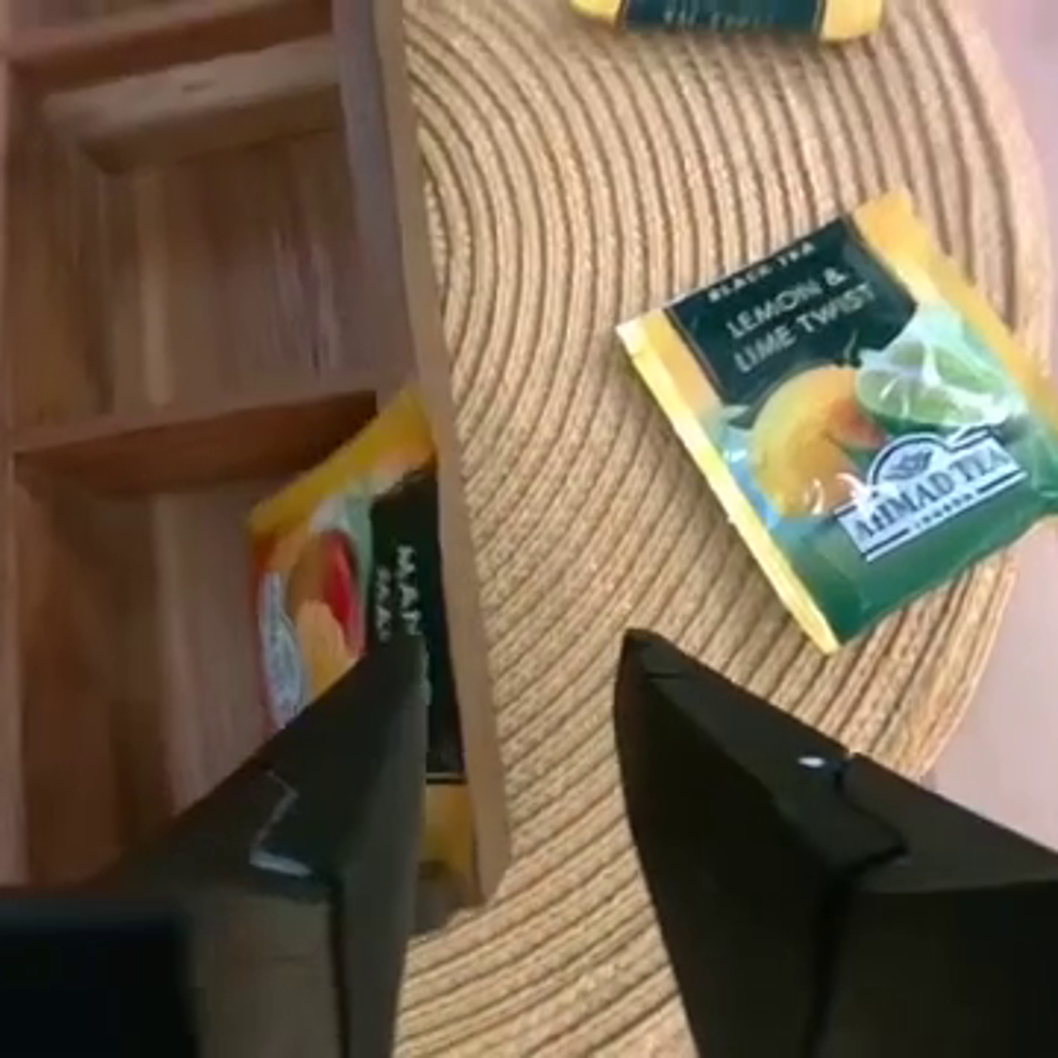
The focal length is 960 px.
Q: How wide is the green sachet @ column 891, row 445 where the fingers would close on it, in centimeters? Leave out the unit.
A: 6.4
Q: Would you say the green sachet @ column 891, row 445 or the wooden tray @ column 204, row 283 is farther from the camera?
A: wooden tray
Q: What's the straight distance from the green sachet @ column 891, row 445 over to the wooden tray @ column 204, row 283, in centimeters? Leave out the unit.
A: 14.5
